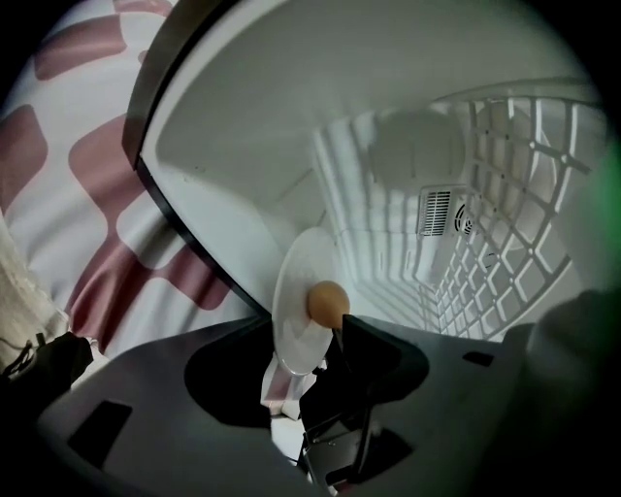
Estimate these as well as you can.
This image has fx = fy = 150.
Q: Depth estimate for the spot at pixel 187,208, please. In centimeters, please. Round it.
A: Around 6 centimetres.
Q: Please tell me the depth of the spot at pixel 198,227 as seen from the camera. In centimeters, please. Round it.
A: Around 7 centimetres.
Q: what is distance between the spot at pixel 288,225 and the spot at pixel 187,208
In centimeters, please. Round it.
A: Around 8 centimetres.
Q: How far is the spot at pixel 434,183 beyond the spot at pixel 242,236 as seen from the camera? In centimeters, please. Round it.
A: Around 8 centimetres.
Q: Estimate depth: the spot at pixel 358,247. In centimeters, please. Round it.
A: Around 30 centimetres.
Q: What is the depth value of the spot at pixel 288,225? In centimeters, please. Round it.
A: Around 13 centimetres.
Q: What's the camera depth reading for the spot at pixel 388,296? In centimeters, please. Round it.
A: Around 31 centimetres.
